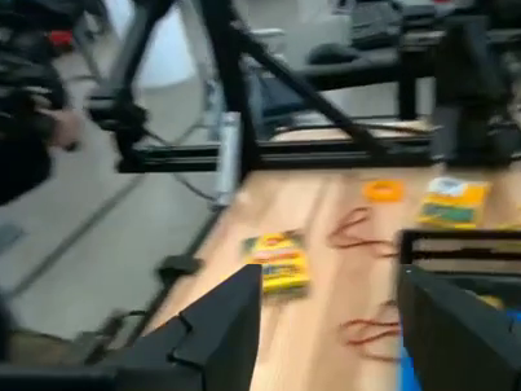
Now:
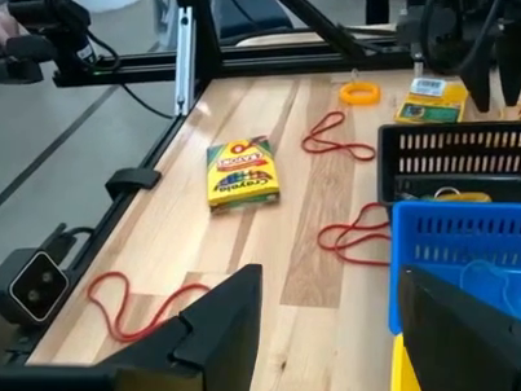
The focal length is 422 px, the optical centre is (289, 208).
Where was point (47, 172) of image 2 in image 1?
[93, 237]
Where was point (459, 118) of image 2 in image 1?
[474, 219]
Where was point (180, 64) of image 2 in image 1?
[222, 158]
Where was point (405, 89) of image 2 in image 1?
[425, 188]
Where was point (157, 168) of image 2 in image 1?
[200, 256]
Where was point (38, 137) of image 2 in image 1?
[88, 204]
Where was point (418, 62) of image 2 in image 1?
[438, 163]
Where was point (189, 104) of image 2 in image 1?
[230, 195]
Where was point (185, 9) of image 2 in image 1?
[230, 114]
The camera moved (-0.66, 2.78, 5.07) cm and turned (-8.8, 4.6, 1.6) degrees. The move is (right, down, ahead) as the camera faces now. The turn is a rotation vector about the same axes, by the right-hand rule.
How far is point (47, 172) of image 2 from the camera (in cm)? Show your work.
Same point in image 1: (93, 237)
Lens distortion: small
With the camera's turn undone = (93, 237) rotated by (8.8, -4.6, -1.6) degrees = (50, 178)
Disparity in y = 178 − 172 = 6 px, too small to triangulate
Estimated depth ≈ 209.4 cm
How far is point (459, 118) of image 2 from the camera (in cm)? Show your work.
Same point in image 1: (474, 219)
Lens distortion: small
With the camera's turn undone = (474, 219) rotated by (8.8, -4.6, -1.6) degrees = (436, 150)
Disparity in y = 150 − 118 = 32 px
Pixels from centre = 150 − 208 = -58 px
Depth = (focal length × move down − pixels from centre × move ahead) / disparity = (422 × 2.78 − (-58) × 5.07) / 32 = (1173.16 − (-294.06)) / 32 = 1467.22 / 32 = 45.9 cm
